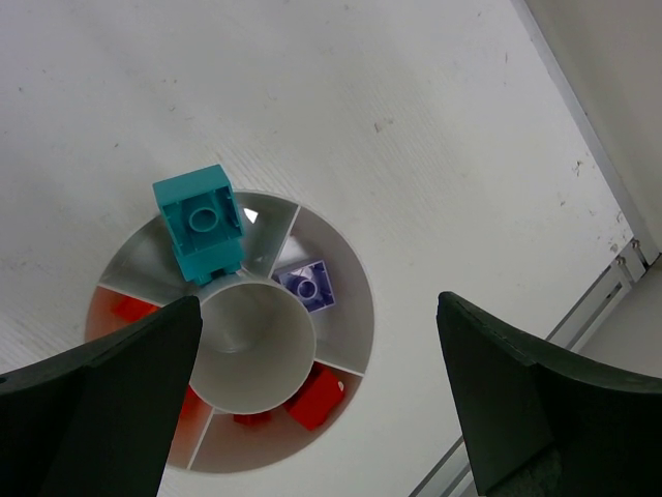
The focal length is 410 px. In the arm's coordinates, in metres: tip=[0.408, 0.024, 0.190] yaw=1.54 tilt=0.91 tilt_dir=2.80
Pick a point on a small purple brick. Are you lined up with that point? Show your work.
Small purple brick: pixel (306, 280)
Going straight down, the gripper lands at: (286, 290)
Error right in the image ≈ 0.029 m
Error up in the image ≈ -0.001 m
Image right, in the arm's axes = (cos(yaw), sin(yaw)) = (cos(1.54), sin(1.54)) = (0.031, 1.000)
Image up, in the arm's axes = (-sin(yaw), cos(yaw)) = (-1.000, 0.031)
Move = error right × image right + error up × image up = 0.029 × (0.031, 1.000) + (-0.001) × (-1.000, 0.031) = (0.002, 0.029) m
Target = tip + move = (0.408, 0.024) + (0.002, 0.029) = (0.410, 0.053) m
Length of the move = √(0.002² + 0.029²) = 0.029 m
Lined up (within 0.02 m)? 0.029 ≥ 0.02, so no
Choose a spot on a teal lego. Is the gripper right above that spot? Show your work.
Teal lego: pixel (197, 202)
Going straight down, the gripper lands at: (286, 290)
Error right in the image ≈ -0.039 m
Error up in the image ≈ 0.041 m
Image right, in the arm's axes = (cos(yaw), sin(yaw)) = (cos(1.54), sin(1.54)) = (0.031, 1.000)
Image up, in the arm's axes = (-sin(yaw), cos(yaw)) = (-1.000, 0.031)
Move = error right × image right + error up × image up = -0.039 × (0.031, 1.000) + 0.041 × (-1.000, 0.031) = (-0.042, -0.038) m
Target = tip + move = (0.408, 0.024) + (-0.042, -0.038) = (0.366, -0.014) m
Length of the move = √((-0.042)² + (-0.038)²) = 0.057 m
Lined up (within 0.02 m)? 0.057 ≥ 0.02, so no
